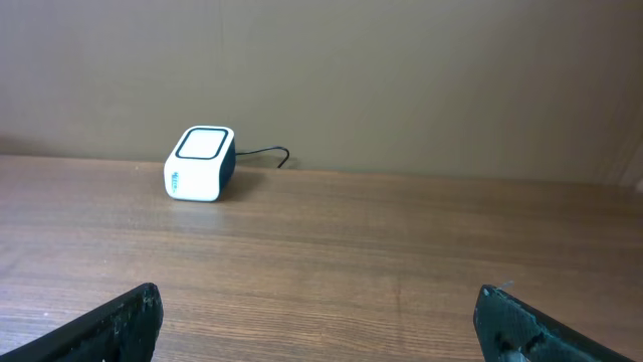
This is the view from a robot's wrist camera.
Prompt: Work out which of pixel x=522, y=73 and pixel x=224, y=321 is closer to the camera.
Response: pixel x=224, y=321

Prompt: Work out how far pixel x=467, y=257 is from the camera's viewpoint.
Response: 41 cm

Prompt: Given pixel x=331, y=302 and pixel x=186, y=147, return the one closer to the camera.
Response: pixel x=331, y=302

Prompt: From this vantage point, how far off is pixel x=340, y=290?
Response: 35 cm

